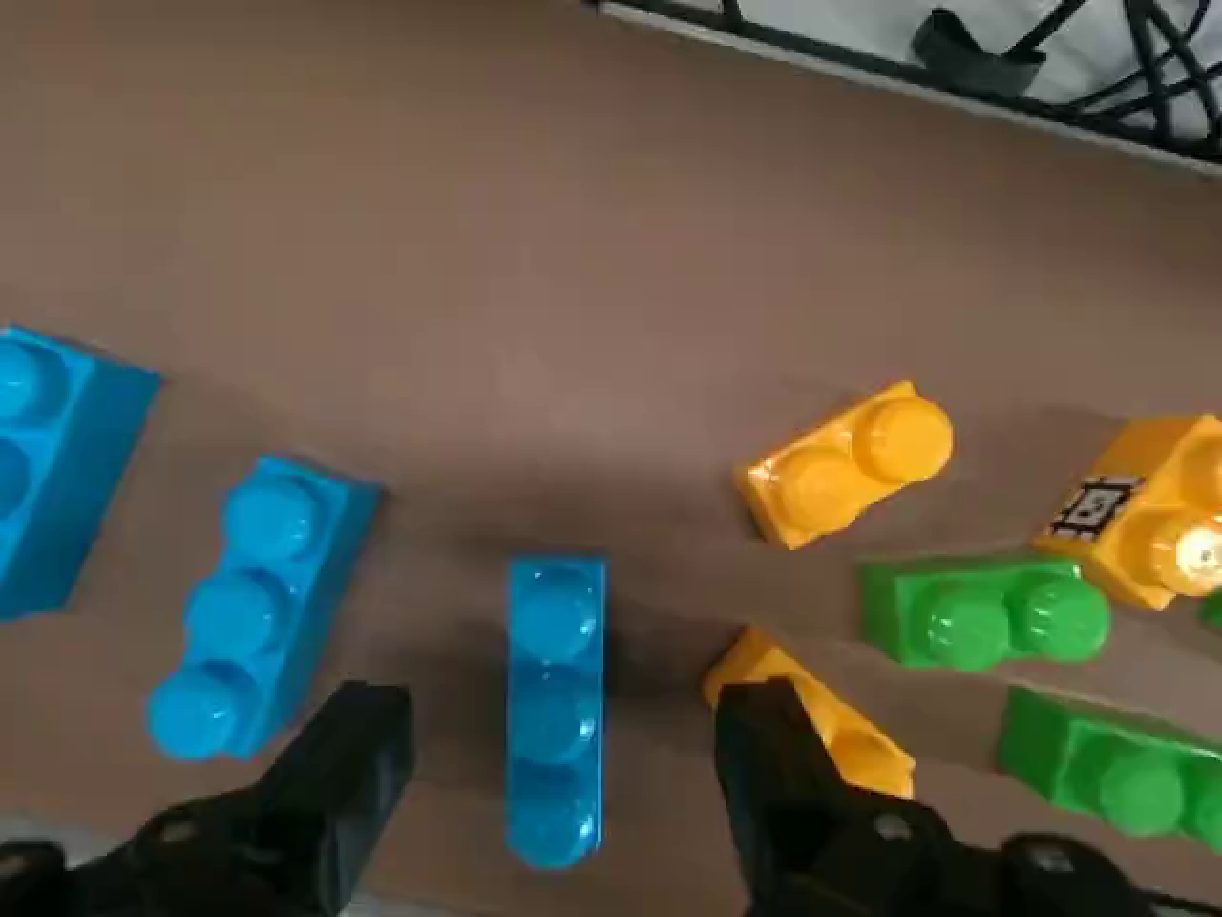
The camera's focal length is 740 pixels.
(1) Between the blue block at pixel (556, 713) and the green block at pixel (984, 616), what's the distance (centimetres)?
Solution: 13.3 cm
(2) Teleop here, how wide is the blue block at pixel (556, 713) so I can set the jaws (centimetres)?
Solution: 2.9 cm
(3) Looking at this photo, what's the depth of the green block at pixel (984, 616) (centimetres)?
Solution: 22.5 cm
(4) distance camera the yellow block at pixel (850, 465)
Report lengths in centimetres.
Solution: 22.5 cm
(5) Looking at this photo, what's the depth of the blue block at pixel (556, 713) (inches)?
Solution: 8.5 in
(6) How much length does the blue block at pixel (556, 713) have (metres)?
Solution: 0.091 m
